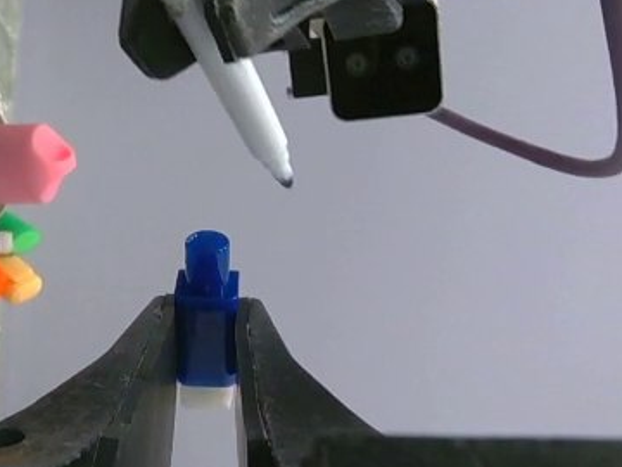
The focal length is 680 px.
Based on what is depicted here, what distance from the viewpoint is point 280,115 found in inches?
25.36

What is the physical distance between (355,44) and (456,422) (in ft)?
1.496

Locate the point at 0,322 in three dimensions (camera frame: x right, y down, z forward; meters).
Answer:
(-0.294, 0.085, 0.616)

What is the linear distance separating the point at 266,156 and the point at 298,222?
48.8cm

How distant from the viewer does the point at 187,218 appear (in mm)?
635

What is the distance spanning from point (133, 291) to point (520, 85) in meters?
0.409

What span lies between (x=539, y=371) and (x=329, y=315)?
0.627 feet

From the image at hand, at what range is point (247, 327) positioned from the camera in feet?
0.390

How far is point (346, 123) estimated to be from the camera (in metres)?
0.647

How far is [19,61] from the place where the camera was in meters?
0.642

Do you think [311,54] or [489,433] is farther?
[489,433]

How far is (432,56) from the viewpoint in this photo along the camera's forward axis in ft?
0.812

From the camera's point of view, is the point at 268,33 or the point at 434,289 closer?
the point at 268,33

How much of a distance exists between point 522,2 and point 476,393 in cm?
36.6

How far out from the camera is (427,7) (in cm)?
24.1

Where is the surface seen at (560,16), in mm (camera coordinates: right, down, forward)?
(232, -204, 663)

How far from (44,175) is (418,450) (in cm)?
33.0

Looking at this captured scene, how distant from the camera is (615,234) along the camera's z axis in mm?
643

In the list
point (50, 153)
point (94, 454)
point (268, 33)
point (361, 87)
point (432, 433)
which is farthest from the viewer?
point (432, 433)

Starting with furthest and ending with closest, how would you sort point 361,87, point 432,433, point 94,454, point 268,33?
point 432,433, point 361,87, point 268,33, point 94,454

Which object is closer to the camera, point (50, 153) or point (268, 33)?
point (268, 33)

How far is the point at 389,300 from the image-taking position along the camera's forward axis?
633 millimetres

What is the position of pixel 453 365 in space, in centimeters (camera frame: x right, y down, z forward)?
(12.6, 11.8, 62.9)
